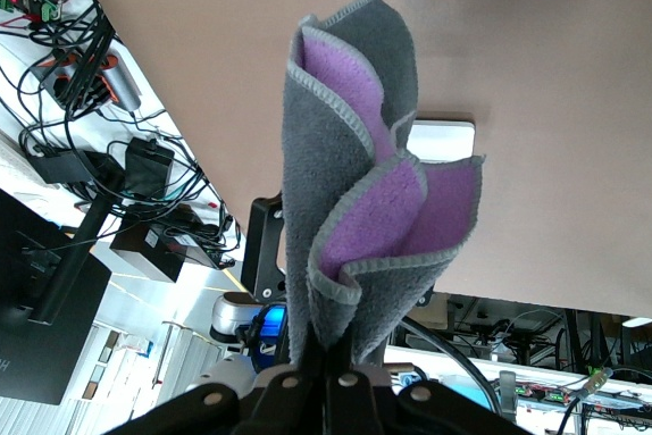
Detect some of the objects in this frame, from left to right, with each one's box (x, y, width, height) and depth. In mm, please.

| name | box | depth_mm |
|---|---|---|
| black box | [27, 150, 96, 34] | 879 |
| black box | [110, 215, 74, 68] | 1087 |
| black box | [125, 137, 50, 62] | 863 |
| white rectangular object | [408, 119, 67, 43] | 625 |

